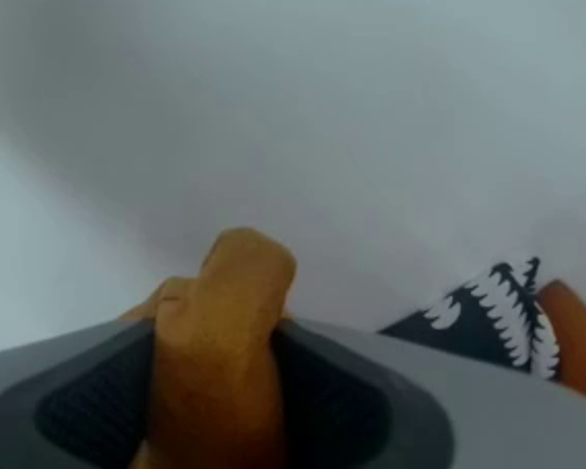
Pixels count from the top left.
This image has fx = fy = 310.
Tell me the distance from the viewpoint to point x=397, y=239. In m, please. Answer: It's roughly 0.368 m from the lens.
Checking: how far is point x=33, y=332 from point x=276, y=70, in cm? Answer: My estimate is 65.1 cm.
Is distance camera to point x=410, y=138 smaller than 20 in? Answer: Yes
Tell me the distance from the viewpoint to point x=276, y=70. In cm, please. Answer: Approximately 25.8 cm.
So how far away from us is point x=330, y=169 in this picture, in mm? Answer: About 316 mm.
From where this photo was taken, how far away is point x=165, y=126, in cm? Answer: That's 28.0 cm.
